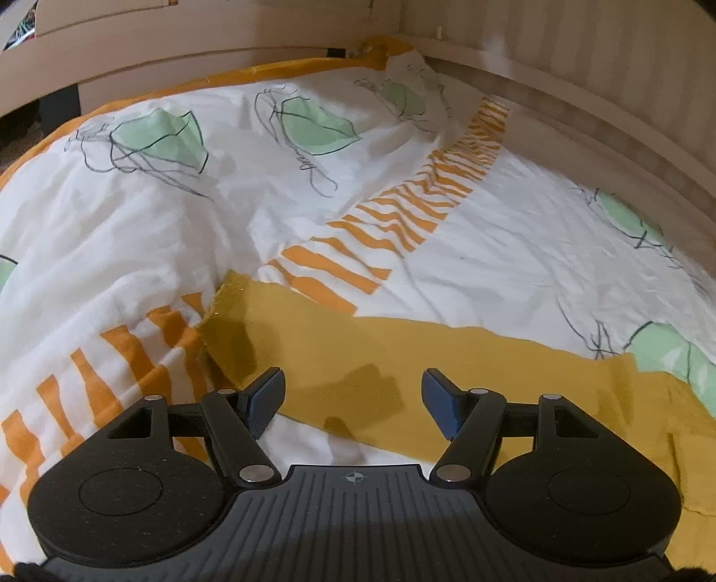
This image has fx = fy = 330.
Question: Could you estimate how far the surface at (608,317) is from the camera?
Answer: around 28.8 centimetres

Question: Tell me the distance from the viewpoint to the surface at (185,217).
Answer: around 20.1 centimetres

Question: i need the depth for the surface at (367,453)
Answer: around 16.6 centimetres

Question: At what distance from the camera does the surface at (482,297) appear?
Answer: around 27.4 centimetres

Question: Which one's further back, the surface at (147,321) or the surface at (133,93)?
Answer: the surface at (133,93)

Question: So how far away from us is the surface at (100,220) in this picture?
Answer: around 16.1 centimetres

